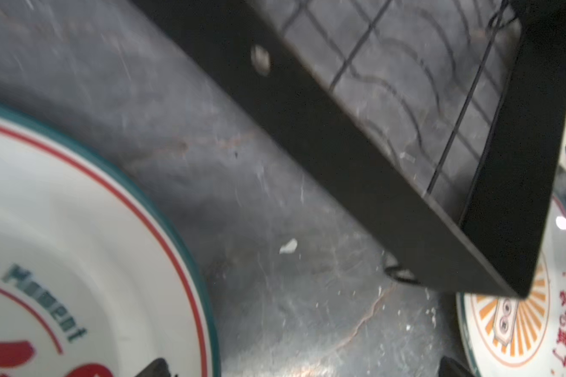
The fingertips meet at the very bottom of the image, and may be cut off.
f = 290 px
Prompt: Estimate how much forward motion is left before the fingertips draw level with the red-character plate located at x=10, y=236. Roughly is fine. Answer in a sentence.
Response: The forward distance from the fingertips along the gripper's pointing direction to the red-character plate located at x=10, y=236 is 3 cm.

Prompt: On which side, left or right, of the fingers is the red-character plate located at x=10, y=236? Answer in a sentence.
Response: Measured against the claw, the red-character plate located at x=10, y=236 lies left.

